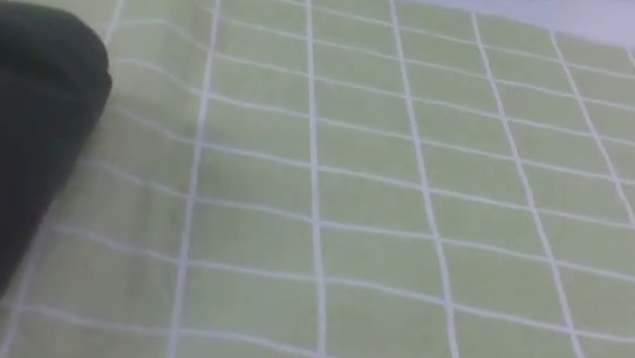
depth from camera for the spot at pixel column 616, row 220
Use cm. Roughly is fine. Somewhere near 47 centimetres.
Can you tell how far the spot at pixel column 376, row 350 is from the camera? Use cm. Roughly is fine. I'd estimate 35 centimetres.
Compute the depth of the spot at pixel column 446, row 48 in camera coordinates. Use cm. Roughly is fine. Around 57 centimetres.
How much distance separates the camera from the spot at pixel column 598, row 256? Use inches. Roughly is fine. Its depth is about 17 inches.
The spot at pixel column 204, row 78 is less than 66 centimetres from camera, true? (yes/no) Yes
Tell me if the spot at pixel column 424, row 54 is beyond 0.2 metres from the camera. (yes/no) Yes
